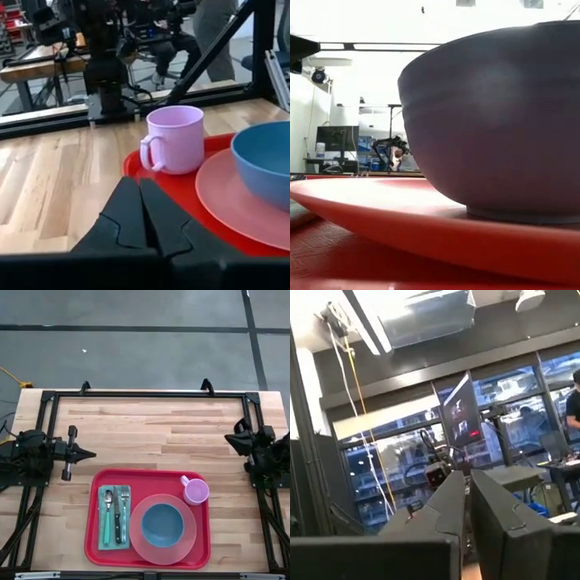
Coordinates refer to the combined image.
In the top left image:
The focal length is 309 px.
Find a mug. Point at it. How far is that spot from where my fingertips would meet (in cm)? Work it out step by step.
Where the fingertips would meet: pixel (143, 194), depth: about 11.0 cm
Mug: pixel (175, 139), depth: about 44.5 cm
Ahead = object depth - fingertip depth = 44.5 - 11.0 = 33.5 cm
Right of the fingertips: about 7.7 cm
Down from the fingertips: about -2.2 cm
Distance = sqrt(ahead^2 + right^2 + down^2) = sqrt(33.5^2 + 7.7^2 + (-2.2)^2) = 34.4 cm
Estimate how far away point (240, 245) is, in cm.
33.8
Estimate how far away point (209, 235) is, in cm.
6.6
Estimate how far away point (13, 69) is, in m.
1.651
